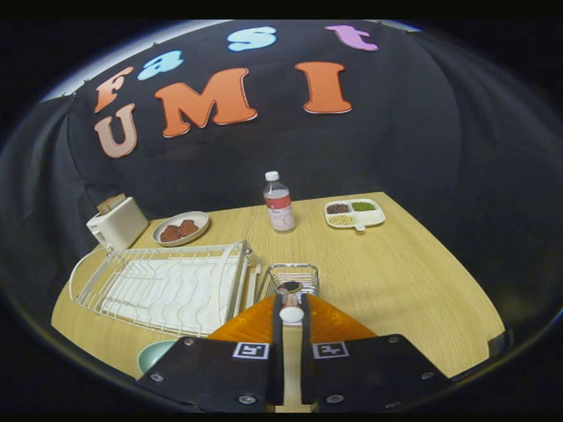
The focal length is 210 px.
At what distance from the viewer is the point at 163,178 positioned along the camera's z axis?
2.714 ft

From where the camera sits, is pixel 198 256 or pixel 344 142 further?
pixel 344 142

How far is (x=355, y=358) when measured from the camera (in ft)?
0.196

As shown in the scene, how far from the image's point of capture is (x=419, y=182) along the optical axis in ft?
2.551

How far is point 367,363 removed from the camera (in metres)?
0.055

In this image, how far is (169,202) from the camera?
2.921 feet

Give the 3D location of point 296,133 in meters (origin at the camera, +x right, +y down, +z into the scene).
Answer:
(0.053, -0.323, 0.719)

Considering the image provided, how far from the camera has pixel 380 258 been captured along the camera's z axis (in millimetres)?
405

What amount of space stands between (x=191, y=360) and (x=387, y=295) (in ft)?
1.182

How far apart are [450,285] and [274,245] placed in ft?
1.378

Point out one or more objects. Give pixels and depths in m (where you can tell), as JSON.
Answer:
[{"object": "white dish rack", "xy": [167, 284], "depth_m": 0.414}, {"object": "pale green plate", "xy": [154, 354]}, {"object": "spoon", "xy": [291, 313], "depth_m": 0.111}, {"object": "bottle", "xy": [278, 202], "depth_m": 0.503}, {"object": "wooden table", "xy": [414, 287], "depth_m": 0.312}, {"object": "toaster", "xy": [117, 223], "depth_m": 0.560}]

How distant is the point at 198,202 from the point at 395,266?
81.1 centimetres

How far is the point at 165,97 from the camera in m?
0.622

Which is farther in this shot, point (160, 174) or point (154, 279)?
point (160, 174)

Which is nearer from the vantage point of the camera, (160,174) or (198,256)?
(198,256)

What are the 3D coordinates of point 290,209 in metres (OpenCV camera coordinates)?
(0.023, -0.006, 0.523)

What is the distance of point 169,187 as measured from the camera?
852 millimetres

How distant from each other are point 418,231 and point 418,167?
0.466m
